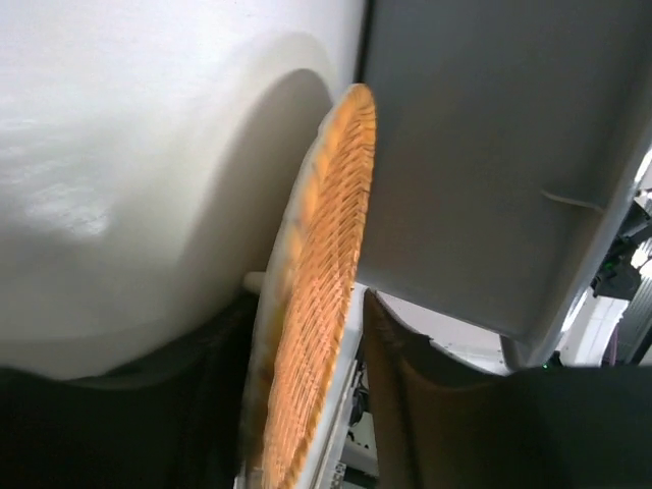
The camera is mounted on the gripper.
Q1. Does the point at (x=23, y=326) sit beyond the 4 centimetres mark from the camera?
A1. yes

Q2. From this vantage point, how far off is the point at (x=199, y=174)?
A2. Seen from the camera, the point at (x=199, y=174) lies at a depth of 9.2 centimetres.

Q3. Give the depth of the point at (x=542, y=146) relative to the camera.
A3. The point at (x=542, y=146) lies at roughly 19.8 centimetres from the camera.

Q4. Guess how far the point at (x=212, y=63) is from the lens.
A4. The z-distance from the camera to the point at (x=212, y=63) is 8.6 centimetres.

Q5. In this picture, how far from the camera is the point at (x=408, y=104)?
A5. The camera sees the point at (x=408, y=104) at a depth of 22.3 centimetres.

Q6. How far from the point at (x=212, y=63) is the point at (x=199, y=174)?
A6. A string stretched from the point at (x=199, y=174) to the point at (x=212, y=63) would measure 2.4 centimetres.

